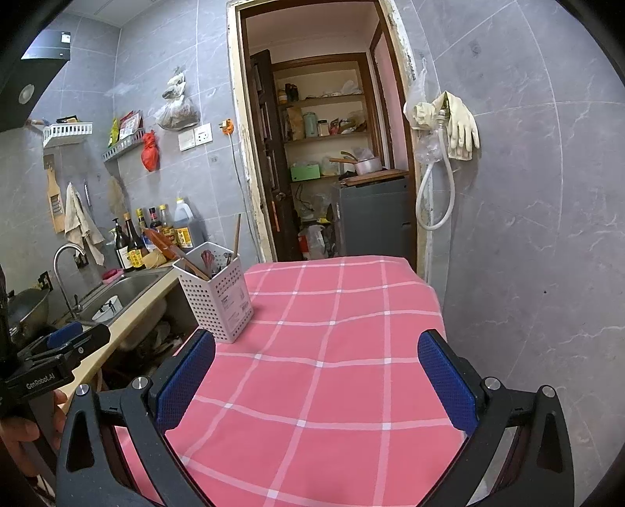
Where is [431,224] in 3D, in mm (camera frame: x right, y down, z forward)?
(506, -170, 942)

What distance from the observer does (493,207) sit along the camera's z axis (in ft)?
1.933

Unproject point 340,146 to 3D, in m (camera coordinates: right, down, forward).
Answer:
(0.242, -1.091, 2.054)

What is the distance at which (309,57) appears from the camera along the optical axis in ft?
5.124

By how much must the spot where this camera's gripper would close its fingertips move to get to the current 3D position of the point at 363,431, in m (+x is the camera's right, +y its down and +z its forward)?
(0.056, 0.158, 0.097)

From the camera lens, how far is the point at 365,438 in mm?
216

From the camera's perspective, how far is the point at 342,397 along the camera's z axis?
28.0cm

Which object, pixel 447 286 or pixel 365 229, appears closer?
pixel 447 286

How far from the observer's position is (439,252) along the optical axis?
3.247 ft

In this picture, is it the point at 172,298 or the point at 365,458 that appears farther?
the point at 172,298

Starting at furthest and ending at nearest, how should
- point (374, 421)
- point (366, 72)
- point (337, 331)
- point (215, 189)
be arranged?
point (366, 72) → point (215, 189) → point (337, 331) → point (374, 421)

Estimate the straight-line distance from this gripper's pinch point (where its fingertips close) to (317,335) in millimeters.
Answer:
293

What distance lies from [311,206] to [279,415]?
2.059 metres

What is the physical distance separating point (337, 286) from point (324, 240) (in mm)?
1440

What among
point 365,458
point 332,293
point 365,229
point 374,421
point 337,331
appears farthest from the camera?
point 365,229

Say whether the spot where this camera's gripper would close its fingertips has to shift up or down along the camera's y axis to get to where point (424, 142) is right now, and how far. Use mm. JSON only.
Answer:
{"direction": "up", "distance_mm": 474}

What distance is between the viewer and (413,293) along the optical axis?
1.493 ft

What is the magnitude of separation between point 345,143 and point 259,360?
2.140m

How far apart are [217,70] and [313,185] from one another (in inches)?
57.78

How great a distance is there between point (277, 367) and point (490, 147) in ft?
2.652

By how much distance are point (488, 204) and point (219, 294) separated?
80.2cm

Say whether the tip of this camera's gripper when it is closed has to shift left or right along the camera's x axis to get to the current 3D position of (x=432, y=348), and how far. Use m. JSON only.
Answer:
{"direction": "right", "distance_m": 0.052}

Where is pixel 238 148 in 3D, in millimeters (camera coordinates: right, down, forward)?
(-310, -475, 881)

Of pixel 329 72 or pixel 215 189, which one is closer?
pixel 215 189

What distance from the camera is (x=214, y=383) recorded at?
12.53 inches

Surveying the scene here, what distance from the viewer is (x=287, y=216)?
5.823 ft

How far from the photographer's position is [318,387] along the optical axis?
30.2cm
